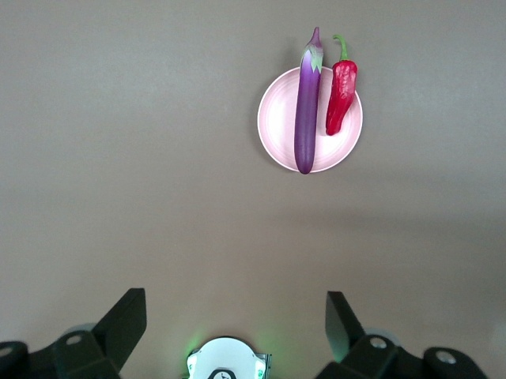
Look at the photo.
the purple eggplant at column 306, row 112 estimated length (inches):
10
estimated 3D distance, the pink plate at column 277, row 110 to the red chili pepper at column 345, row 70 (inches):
6
